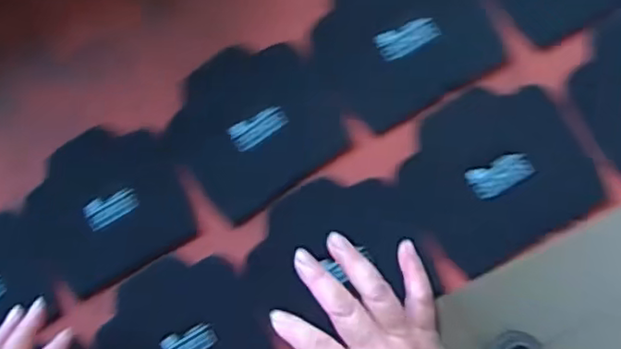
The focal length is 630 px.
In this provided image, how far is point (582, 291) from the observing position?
137.0 cm

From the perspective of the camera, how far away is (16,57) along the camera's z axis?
20.73 inches

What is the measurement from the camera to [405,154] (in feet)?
1.589

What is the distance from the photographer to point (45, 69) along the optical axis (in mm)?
520

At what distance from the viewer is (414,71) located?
1.594 feet

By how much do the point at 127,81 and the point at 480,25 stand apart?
0.286 metres

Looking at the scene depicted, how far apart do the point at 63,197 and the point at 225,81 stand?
0.551ft

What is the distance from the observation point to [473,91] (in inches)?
18.91

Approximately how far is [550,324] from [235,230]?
1.079 m

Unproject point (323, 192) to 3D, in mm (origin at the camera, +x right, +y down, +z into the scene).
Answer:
(10, 13, 489)

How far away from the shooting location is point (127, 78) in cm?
51.5

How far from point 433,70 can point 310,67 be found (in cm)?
9.4

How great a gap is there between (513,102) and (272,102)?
181 mm

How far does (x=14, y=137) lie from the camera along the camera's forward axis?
525mm

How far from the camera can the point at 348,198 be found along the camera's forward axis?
1.595 feet

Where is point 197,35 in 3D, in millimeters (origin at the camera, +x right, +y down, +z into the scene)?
(-94, -115, 508)

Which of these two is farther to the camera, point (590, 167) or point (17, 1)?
point (17, 1)

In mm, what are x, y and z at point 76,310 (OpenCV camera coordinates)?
(-191, 111, 507)

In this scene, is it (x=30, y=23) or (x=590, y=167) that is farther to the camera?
(x=30, y=23)

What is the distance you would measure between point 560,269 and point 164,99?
3.665 feet

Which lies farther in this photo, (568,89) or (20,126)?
(20,126)
